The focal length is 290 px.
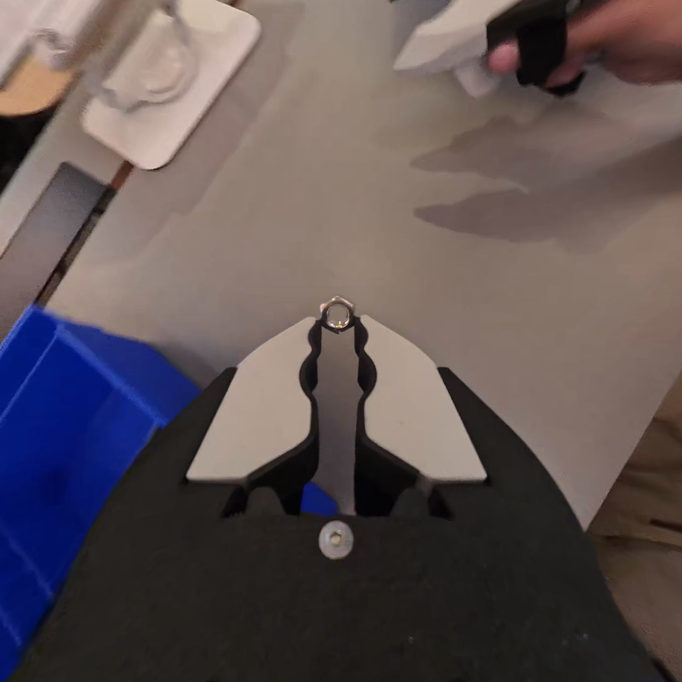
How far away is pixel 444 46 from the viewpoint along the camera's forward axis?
16.2 centimetres

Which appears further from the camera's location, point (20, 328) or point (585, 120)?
point (585, 120)

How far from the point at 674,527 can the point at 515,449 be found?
11.49 inches

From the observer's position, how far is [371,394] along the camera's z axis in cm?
8.5

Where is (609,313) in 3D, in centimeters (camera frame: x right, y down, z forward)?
(21.5, -2.2, 23.0)

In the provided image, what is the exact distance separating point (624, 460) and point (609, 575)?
4.34 inches

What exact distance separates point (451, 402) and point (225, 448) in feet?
0.200

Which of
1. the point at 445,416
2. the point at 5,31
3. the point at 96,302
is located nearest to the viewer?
the point at 445,416

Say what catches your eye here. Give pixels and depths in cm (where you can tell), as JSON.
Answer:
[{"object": "grey table", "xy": [332, 206], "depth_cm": 29.3}, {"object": "small silver hex nut", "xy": [337, 316]}, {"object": "blue bin", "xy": [66, 424], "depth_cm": 29.1}]

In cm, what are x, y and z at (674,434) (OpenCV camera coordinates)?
(28.5, 8.0, 24.4)

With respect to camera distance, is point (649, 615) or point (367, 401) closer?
point (367, 401)

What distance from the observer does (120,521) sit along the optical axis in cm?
5.5

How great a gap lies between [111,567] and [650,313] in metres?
0.337

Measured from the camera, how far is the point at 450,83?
0.286 m

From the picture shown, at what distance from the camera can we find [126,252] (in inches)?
13.33

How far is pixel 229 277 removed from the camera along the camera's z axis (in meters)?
0.306

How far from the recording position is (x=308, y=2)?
0.337 m

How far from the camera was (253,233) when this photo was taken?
0.308 meters
